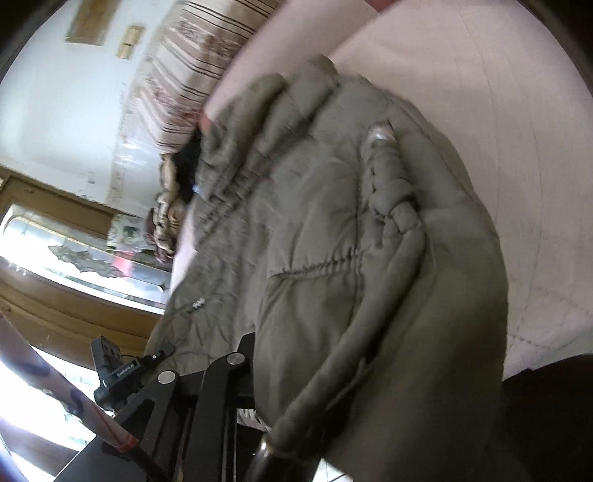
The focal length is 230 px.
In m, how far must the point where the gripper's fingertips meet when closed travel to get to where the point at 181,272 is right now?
0.789

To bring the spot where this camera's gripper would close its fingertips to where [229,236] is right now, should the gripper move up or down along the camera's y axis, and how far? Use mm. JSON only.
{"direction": "up", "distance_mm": 69}

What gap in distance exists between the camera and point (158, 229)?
0.966 m

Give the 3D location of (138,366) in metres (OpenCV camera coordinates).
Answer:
(-0.233, 0.167, 0.255)

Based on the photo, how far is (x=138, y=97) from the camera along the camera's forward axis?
673 mm

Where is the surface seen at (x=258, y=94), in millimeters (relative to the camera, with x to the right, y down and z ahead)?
(-58, -269, 311)

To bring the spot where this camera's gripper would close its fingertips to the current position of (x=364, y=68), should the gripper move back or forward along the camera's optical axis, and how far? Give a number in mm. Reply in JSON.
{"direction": "forward", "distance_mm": 140}

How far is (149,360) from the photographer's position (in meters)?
0.279

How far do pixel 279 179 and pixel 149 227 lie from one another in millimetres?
1160

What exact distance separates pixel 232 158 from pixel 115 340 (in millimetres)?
1177

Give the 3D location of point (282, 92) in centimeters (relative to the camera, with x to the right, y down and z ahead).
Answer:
(-1.7, -26.2, 29.8)

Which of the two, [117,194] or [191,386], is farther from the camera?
[117,194]

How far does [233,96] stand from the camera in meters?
0.562

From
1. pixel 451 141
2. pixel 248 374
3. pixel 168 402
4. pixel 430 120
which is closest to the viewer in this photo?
pixel 168 402

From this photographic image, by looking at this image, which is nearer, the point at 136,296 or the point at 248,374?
the point at 248,374

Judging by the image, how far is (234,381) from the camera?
0.236ft

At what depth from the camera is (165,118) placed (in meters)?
0.630

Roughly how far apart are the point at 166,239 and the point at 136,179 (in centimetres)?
55.4

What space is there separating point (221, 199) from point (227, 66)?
518 millimetres

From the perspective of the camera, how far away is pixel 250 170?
35.8cm

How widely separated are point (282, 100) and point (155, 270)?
130.8 cm

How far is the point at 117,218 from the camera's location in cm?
110.9

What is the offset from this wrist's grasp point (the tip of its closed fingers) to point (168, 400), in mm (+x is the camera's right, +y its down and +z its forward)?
(-42, 11, -74)

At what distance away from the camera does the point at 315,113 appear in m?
0.264

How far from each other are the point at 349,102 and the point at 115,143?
1301mm

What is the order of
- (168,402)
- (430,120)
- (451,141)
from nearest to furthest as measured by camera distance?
(168,402) → (451,141) → (430,120)

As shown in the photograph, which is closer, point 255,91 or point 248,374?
point 248,374
